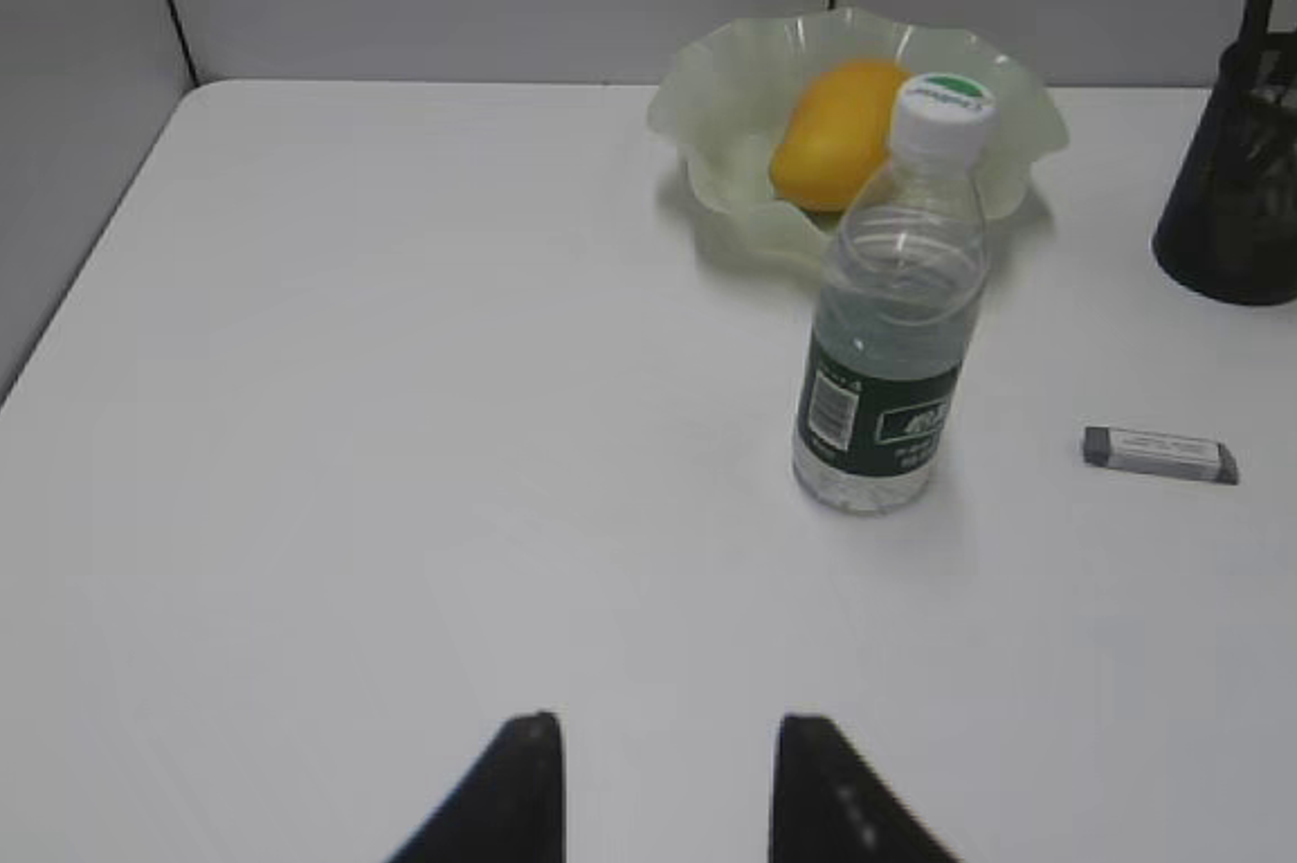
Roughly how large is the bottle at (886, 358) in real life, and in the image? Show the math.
Real size: about 17.1 cm
Opposite edges: (852, 512), (949, 75)
Size in the image = sqrt((949 - 852)^2 + (512 - 75)^2) = 448 px
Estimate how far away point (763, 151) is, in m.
0.629
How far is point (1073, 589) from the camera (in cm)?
43.2
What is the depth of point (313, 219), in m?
0.595
